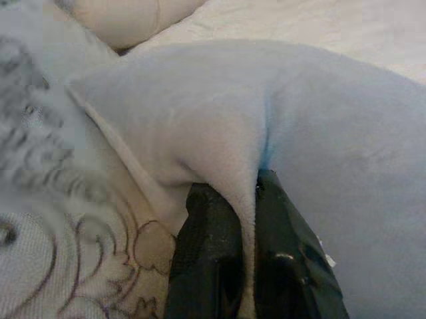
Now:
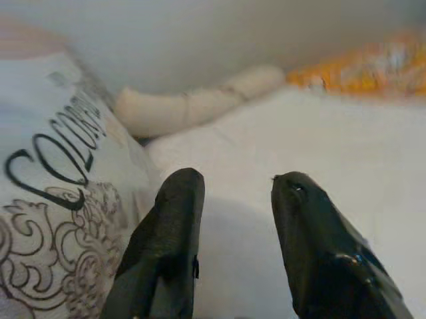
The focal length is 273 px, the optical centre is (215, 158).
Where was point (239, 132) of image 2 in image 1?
[219, 16]
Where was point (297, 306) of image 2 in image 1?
on the gripper
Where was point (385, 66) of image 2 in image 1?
out of view
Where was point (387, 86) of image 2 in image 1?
out of view
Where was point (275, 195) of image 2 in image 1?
on the gripper
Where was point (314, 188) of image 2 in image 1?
on the gripper
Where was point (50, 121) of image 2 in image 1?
out of view
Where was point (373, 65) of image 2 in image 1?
out of view
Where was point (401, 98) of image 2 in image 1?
out of view
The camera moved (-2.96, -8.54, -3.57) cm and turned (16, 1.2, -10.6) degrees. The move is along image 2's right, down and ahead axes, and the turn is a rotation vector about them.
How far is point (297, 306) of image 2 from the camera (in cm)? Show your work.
Match in image 1: it moves with the camera, so can't triangulate
Depth by eye ≈ 7.4 cm
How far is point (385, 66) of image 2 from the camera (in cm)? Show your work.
Match in image 1: out of view, so can't triangulate
Depth by eye ≈ 109.8 cm
